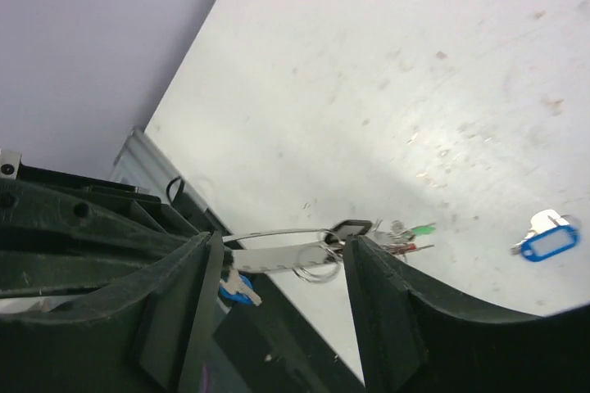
Prompt: how much left or right till im lined up with the blue tag at pixel x=558, y=239
A rough figure will do.
Response: 25 cm right, more or less.

Prompt: What's the remaining forward stroke to the blue tag at pixel x=558, y=239? A rough figure will do.
Response: Close to 9 cm.

